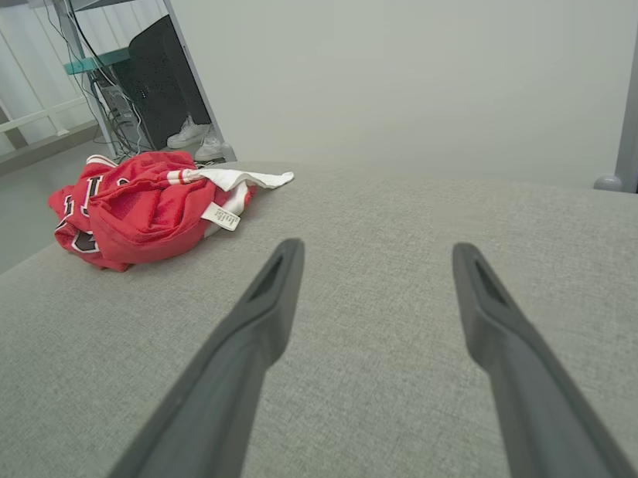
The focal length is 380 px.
Operator: I'm trying to tell which is farther from the camera, the spot at [301, 84] or the spot at [359, 24]. Use a full sentence.
Robot: Given the spot at [301, 84] and the spot at [359, 24], the farther one from the lens is the spot at [301, 84].
Operator: What's the distance between the spot at [401, 292] and the spot at [615, 388]? Use a full sentence.
Robot: Between the spot at [401, 292] and the spot at [615, 388], the distance is 129 mm.
Operator: How far does the camera sit from the spot at [615, 388]? Use a full sentence.
Robot: From where the picture was taken, the spot at [615, 388] is about 156 mm away.
